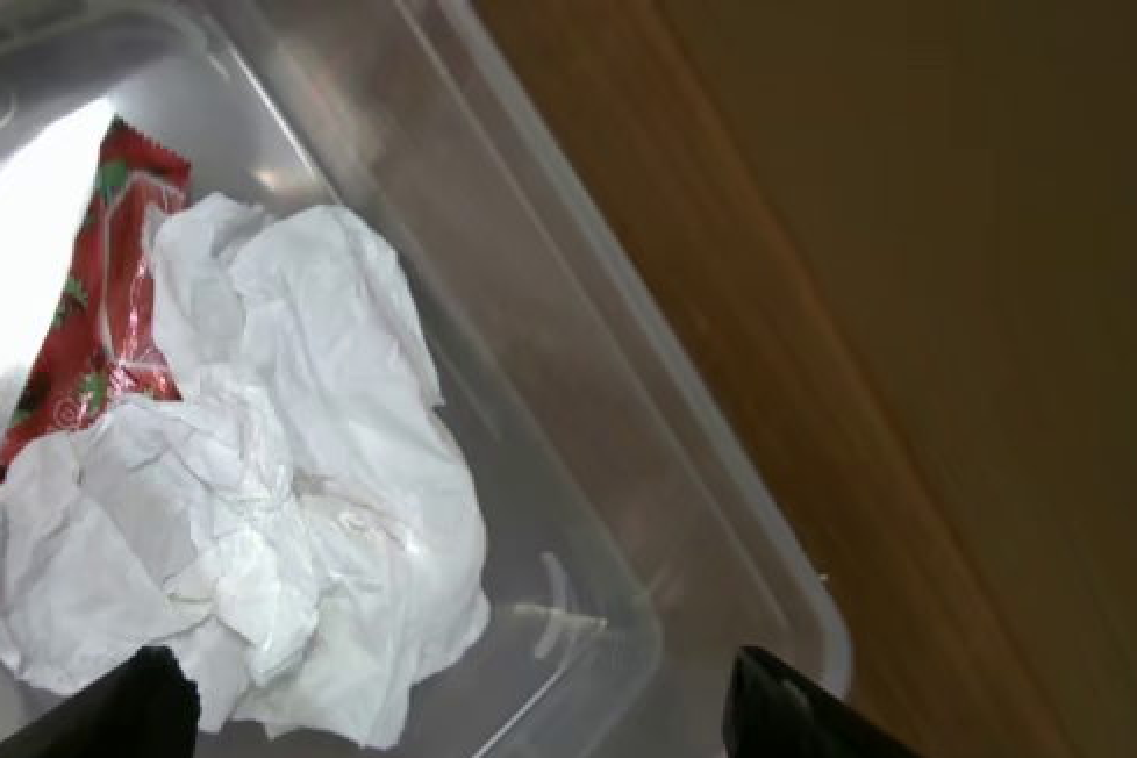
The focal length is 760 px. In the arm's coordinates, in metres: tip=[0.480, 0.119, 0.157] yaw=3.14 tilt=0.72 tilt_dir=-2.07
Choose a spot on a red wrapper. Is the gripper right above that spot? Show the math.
Red wrapper: at (101, 361)
Spot straight below the gripper: (273, 605)
Gap right in the picture ≈ -0.050 m
Gap up in the picture ≈ 0.068 m
Picture right, in the arm's axes = (cos(yaw), sin(yaw)) = (cos(3.14), sin(3.14)) = (-1.000, 0.002)
Picture up, in the arm's axes = (-sin(yaw), cos(yaw)) = (-0.002, -1.000)
Move = gap right * picture right + gap up * picture up = -0.050 * (-1.000, 0.002) + 0.068 * (-0.002, -1.000) = (0.050, -0.068) m
Target = tip + move = (0.480, 0.119) + (0.050, -0.068) = (0.530, 0.051) m
Length of the move = sqrt(0.050^2 + (-0.068)^2) = 0.084 m
Lined up (within 0.02 m)? 0.084 >= 0.02, so no
